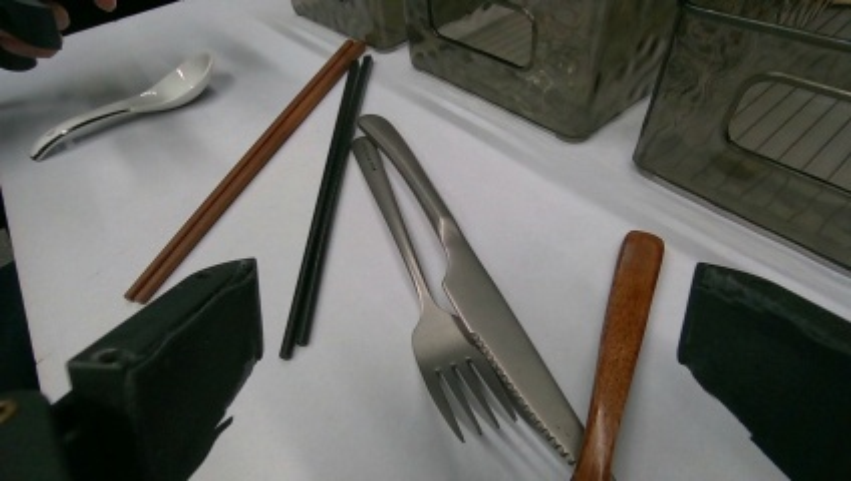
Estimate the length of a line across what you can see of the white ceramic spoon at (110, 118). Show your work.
Real span ≈ 13.4 cm
Edge pixels: (34, 157), (212, 68)
Span in the image = √((212 - 34)² + (157 - 68)²) = 199 px
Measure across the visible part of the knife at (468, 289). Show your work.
Real span ≈ 1.9 cm
Edge pixels: (450, 300), (488, 277)
Span in the image = √((488 - 450)² + (300 - 277)²) = 44 px
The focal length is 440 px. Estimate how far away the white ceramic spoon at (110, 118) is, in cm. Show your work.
Distance = focal length · real span / span in the image = 440 · 13.4 / 199 = 29.6 cm
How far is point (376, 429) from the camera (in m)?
0.149
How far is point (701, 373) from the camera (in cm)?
8.4
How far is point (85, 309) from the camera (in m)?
0.202
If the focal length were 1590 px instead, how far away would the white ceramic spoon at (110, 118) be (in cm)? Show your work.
Distance = focal length · real span / span in the image = 1590 · 13.4 / 199 = 107.1 cm
